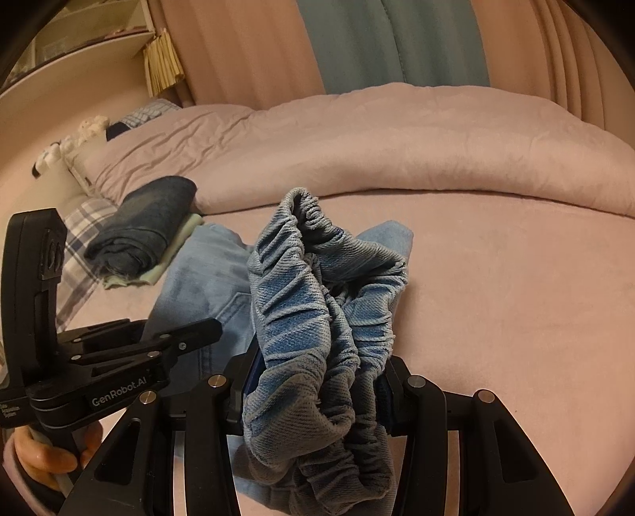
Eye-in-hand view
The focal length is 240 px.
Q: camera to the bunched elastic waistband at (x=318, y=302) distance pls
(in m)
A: Around 0.083 m
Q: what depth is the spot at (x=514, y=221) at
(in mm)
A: Around 224 mm
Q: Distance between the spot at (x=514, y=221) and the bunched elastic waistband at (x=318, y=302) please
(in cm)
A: Around 28.9 cm
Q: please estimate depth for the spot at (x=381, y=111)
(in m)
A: Around 0.499 m
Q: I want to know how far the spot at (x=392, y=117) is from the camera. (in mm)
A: Around 429 mm
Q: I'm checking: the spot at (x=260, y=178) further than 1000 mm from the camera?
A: No
